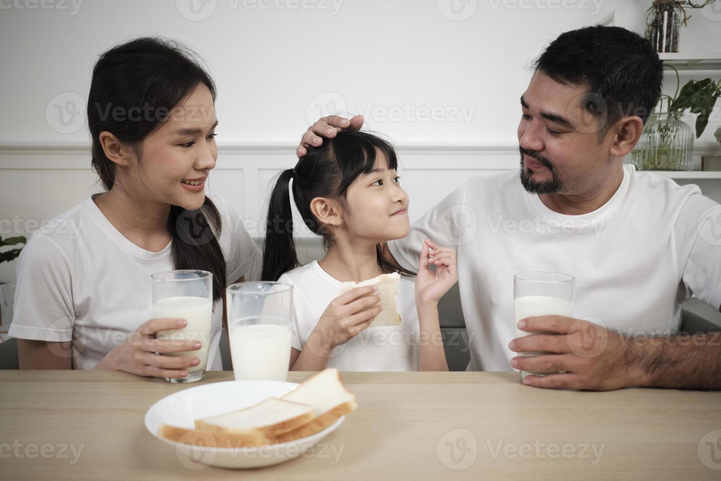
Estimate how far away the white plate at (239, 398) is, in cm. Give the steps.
Edges: (143, 420), (343, 420)
Physical size ≈ 29.8 cm
Size in pixels = 343 − 143 = 200 px
Focal length ≈ 560 px
Depth = focal length × physical size ÷ size in pixels = 560 × 29.8 ÷ 200 = 83.4 cm
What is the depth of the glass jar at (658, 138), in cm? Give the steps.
Edges: (631, 151), (693, 151)
Physical size ≈ 31.6 cm
Size in pixels = 693 − 631 = 62 px
Depth = focal length × physical size ÷ size in pixels = 560 × 31.6 ÷ 62 = 285.4 cm
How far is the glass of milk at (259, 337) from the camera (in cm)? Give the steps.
Edges: (259, 281), (259, 380)
Physical size ≈ 17.0 cm
Size in pixels = 380 − 281 = 99 px
Depth = focal length × physical size ÷ size in pixels = 560 × 17.0 ÷ 99 = 96.2 cm
